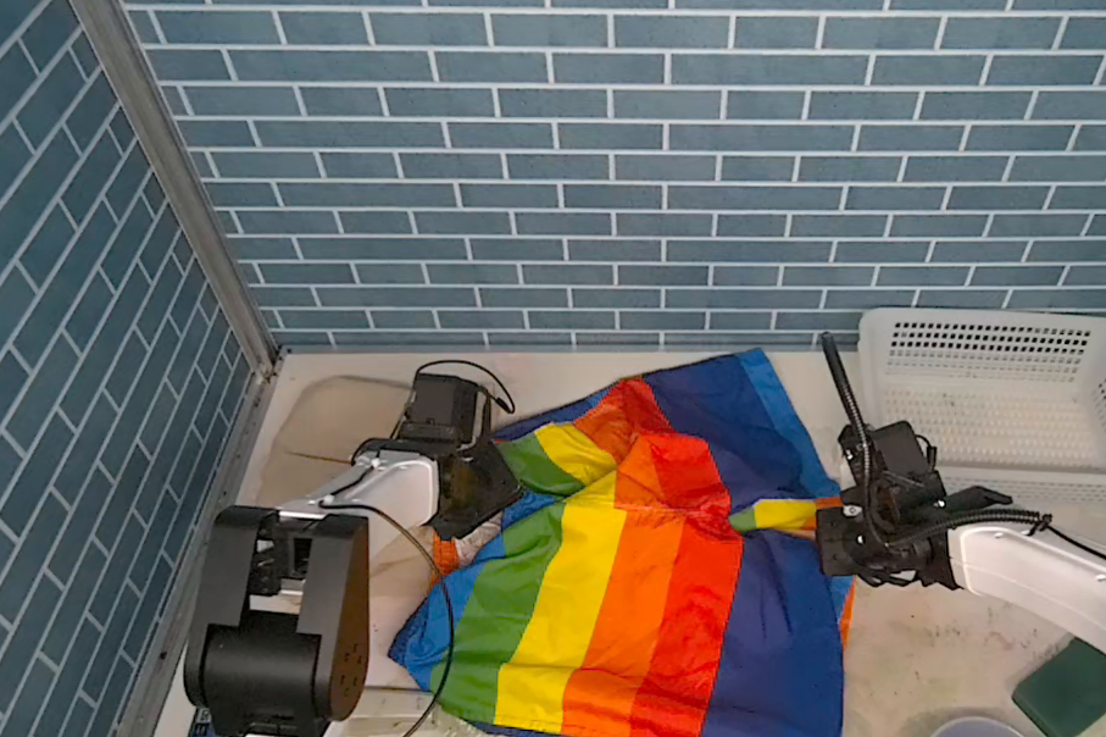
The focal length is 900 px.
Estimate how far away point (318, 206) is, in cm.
110.1
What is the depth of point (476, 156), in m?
1.045
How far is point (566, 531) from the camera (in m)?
0.972
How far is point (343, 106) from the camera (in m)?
0.998
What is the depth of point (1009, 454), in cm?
113.5
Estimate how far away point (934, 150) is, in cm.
104.2
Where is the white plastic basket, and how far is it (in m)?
(1044, 404), 1.194 m
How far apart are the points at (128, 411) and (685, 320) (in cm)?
68.4
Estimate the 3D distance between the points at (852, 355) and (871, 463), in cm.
36.3
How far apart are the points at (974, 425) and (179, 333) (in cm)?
99.7
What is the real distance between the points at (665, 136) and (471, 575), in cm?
53.4
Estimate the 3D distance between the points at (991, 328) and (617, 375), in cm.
49.0
